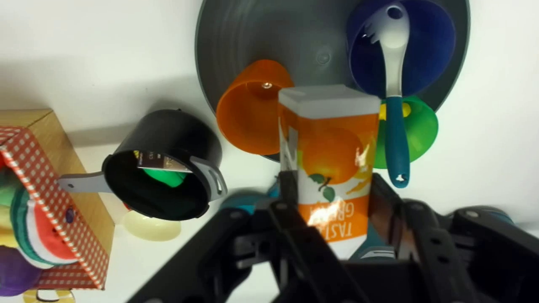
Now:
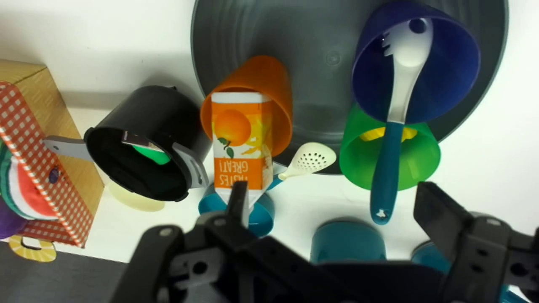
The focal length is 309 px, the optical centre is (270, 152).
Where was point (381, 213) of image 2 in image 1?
[400, 178]
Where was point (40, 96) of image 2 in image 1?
[50, 138]
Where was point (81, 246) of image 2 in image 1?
[101, 288]
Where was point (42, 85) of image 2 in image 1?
[50, 128]
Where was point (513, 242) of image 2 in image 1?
on the gripper
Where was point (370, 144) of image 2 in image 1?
hidden
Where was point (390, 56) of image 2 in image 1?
[377, 42]
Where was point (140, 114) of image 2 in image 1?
[154, 135]
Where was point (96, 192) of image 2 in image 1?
[108, 231]
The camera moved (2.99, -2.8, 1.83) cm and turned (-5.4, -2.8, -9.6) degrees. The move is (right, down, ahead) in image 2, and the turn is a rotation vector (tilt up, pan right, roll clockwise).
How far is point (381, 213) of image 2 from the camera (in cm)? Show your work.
In image 1: (400, 178)
Lens distortion: small
Corrected for the turn = (400, 178) rotated by (5.4, 2.8, 9.6) degrees = (413, 172)
Shift in y = 172 - 213 = -41 px
Pixels from centre = 172 - 152 = 20 px
Depth = (focal length · move down - pixels from centre · move ahead) / shift = (309 · (-2.8) - 20 · 1.83) / (-41) = (-865.2 - 36.6) / (-41) = -901.8 / (-41) = 22.0 cm
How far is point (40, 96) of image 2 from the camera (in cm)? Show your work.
In image 1: (50, 138)
Lens distortion: small
Corrected for the turn = (50, 138) rotated by (5.4, 2.8, 9.6) degrees = (77, 75)
Shift in x = 77 - 40 = 37 px
Pixels from centre = 77 - 270 = -193 px
Depth = (focal length · move right - pixels from centre · move ahead) / shift = (309 · 2.99 - (-193) · 1.83) / 37 = (923.91 - (-353.19)) / 37 = 1277.1 / 37 = 34.5 cm
